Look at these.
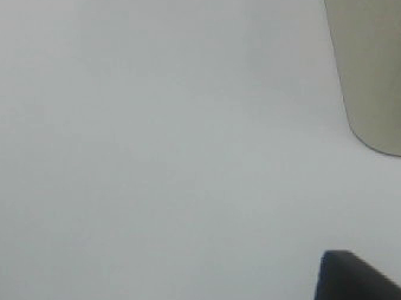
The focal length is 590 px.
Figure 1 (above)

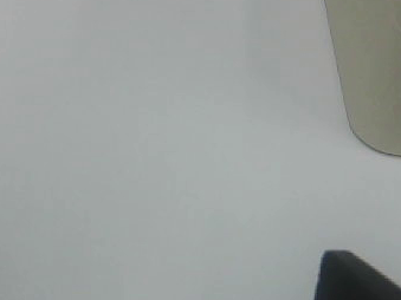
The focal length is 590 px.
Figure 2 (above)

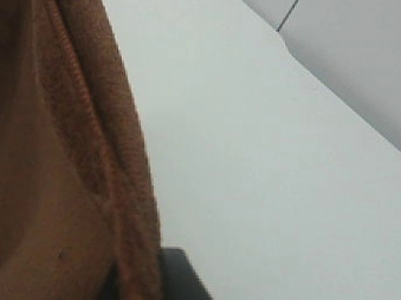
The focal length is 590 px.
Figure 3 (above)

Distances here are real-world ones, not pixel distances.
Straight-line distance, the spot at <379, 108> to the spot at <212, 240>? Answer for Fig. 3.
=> about 31.0 centimetres
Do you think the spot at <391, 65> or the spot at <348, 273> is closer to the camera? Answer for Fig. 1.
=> the spot at <348, 273>
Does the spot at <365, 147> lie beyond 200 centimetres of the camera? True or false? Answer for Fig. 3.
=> false
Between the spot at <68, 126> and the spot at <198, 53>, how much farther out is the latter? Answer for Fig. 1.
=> about 7.1 centimetres
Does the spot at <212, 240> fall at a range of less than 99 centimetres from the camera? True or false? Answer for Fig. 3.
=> true
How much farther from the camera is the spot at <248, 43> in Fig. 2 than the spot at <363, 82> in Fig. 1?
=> 7.4 centimetres
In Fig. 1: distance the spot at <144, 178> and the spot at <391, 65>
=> about 16.8 centimetres
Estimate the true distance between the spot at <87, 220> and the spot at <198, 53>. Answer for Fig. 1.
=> about 18.0 centimetres
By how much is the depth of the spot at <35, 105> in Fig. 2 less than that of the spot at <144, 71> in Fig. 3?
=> 29.9 centimetres
